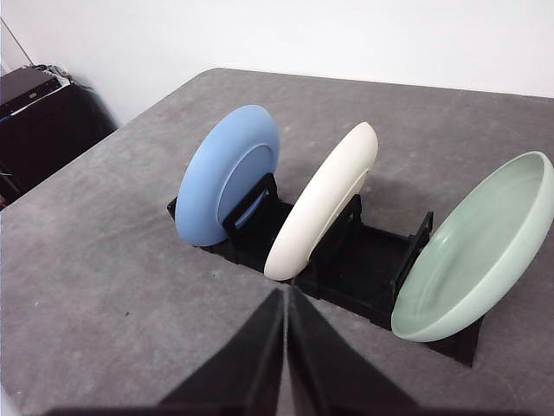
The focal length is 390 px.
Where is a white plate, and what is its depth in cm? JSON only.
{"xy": [339, 178], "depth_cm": 32.3}
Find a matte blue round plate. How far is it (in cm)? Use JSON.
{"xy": [237, 153], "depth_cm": 44.3}
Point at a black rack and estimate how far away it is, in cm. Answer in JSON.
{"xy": [360, 263], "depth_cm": 47.4}
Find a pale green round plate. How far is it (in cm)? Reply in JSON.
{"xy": [487, 242], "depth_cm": 37.3}
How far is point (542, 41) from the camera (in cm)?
57.9
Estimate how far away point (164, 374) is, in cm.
43.5
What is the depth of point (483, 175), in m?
0.539
